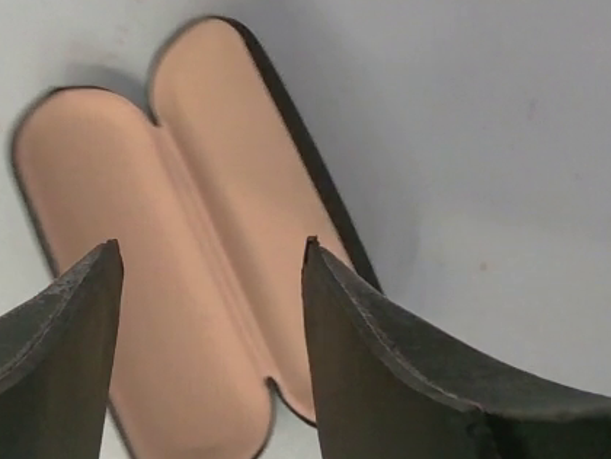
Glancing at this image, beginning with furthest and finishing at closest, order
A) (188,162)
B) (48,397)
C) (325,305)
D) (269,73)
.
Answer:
(188,162) > (269,73) > (325,305) > (48,397)

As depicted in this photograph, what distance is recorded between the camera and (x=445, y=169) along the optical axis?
265 millimetres

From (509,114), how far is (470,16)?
0.043 m

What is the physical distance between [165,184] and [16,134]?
64 mm

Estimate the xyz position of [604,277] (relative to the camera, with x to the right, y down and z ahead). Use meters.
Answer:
(0.117, 0.018, 0.269)

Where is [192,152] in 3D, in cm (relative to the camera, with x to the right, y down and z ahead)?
(-4.6, -3.1, 25.0)

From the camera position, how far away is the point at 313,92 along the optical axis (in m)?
0.262

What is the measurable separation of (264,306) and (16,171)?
108mm

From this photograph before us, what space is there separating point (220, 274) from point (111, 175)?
61 millimetres

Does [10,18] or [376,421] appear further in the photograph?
[10,18]

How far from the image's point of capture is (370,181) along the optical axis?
264mm

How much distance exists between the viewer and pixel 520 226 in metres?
0.267

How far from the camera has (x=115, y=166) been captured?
0.797 feet

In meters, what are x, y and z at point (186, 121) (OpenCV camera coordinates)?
(-0.048, -0.043, 0.246)

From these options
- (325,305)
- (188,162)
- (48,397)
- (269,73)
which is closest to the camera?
(48,397)

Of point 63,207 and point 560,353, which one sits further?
point 560,353

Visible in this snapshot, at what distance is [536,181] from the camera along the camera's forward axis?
0.877ft

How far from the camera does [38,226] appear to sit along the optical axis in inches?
8.39

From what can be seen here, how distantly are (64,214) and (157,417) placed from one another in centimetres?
8.0

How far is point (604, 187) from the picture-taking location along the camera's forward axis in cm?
26.9

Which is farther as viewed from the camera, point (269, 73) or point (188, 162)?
point (188, 162)

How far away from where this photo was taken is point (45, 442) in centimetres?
8.0
